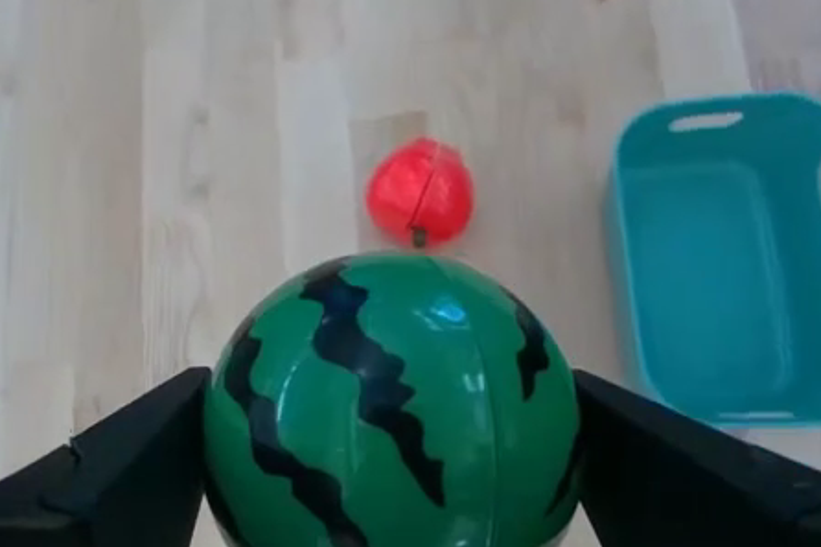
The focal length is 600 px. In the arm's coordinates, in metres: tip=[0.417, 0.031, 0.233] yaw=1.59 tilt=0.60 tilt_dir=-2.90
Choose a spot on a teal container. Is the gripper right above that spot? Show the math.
Teal container: pixel (744, 354)
Spot straight below the gripper: (396, 402)
Offset right in the picture ≈ 0.172 m
Offset up in the picture ≈ 0.038 m
Picture right, in the arm's axes = (cos(yaw), sin(yaw)) = (cos(1.59), sin(1.59)) = (-0.019, 1.000)
Picture up, in the arm's axes = (-sin(yaw), cos(yaw)) = (-1.000, -0.019)
Move = offset right × picture right + offset up × picture up = 0.172 × (-0.019, 1.000) + 0.038 × (-1.000, -0.019) = (-0.041, 0.171) m
Target = tip + move = (0.417, 0.031) + (-0.041, 0.171) = (0.376, 0.202) m
Length of the move = √((-0.041)² + 0.171²) = 0.176 m
Lined up (within 0.02 m)? 0.176 ≥ 0.02, so no
